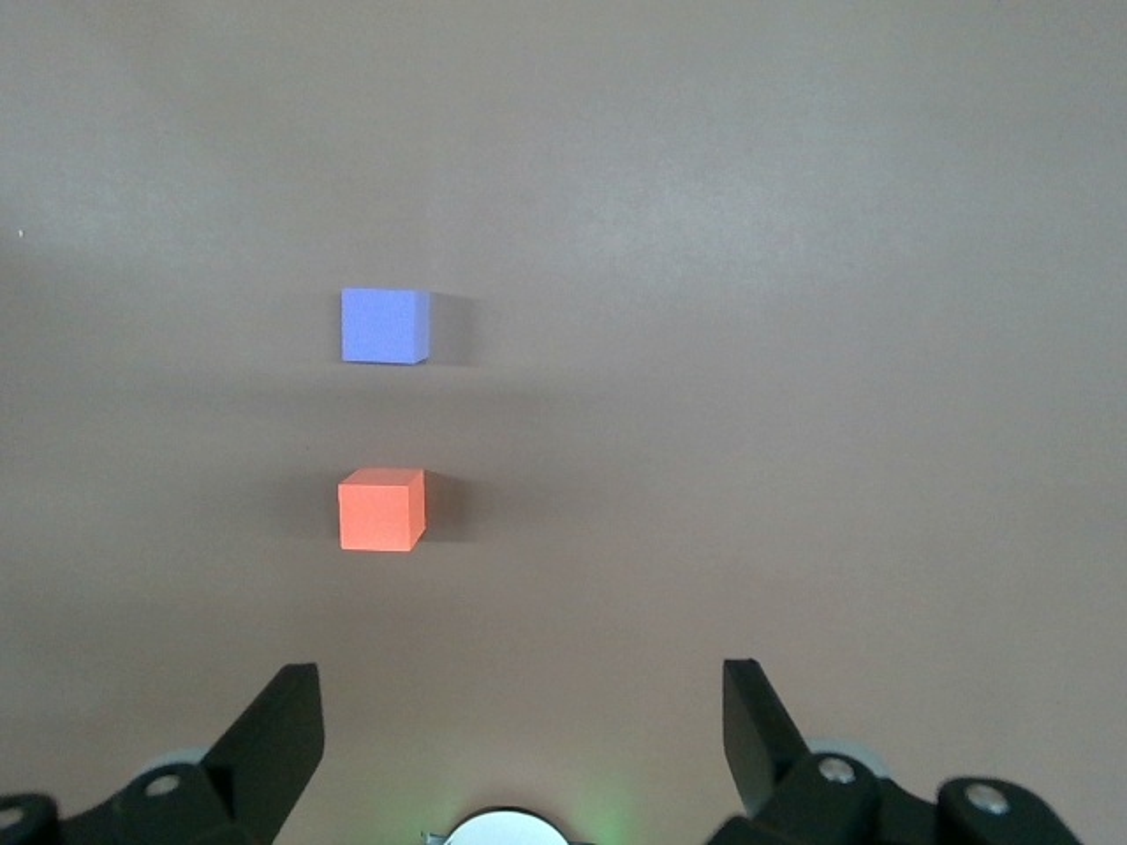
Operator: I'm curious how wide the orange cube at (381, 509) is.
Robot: 78mm
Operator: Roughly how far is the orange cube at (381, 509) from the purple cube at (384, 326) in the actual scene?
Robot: 159mm
